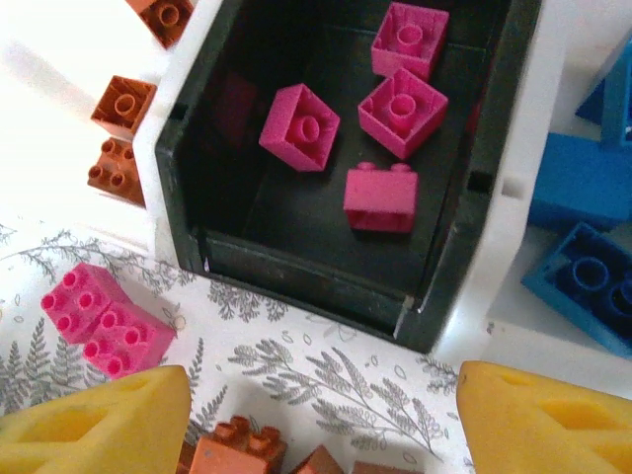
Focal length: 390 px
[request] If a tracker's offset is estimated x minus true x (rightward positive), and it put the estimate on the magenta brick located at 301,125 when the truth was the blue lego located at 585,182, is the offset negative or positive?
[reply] negative
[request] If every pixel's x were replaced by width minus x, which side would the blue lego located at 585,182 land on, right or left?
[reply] left
